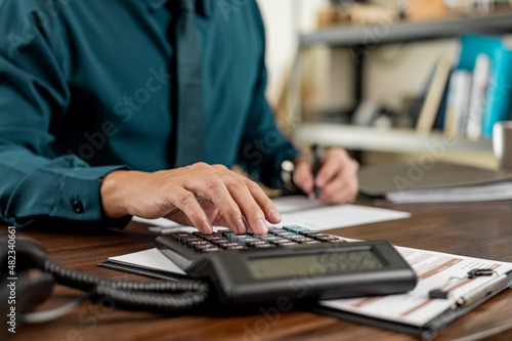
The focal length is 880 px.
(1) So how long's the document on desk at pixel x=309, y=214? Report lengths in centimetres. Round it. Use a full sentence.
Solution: The longest visible dimension of the document on desk at pixel x=309, y=214 is 29 cm.
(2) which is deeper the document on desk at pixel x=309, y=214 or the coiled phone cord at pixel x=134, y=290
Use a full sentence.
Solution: Checking the document on desk at pixel x=309, y=214 against the coiled phone cord at pixel x=134, y=290, the farther from the camera turns out to be the document on desk.
